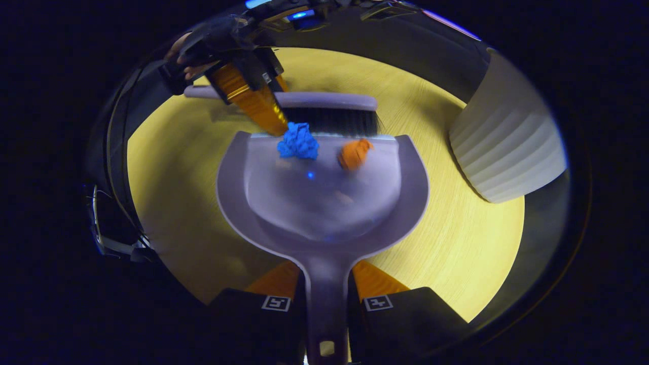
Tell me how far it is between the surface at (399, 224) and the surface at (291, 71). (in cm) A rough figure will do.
42 cm
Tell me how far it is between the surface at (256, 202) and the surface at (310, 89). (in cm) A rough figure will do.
25 cm
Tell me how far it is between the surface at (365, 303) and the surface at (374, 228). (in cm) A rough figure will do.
10 cm
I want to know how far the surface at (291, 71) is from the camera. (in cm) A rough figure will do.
29 cm
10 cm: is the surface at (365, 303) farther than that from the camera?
nope
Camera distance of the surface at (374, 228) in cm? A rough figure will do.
16 cm
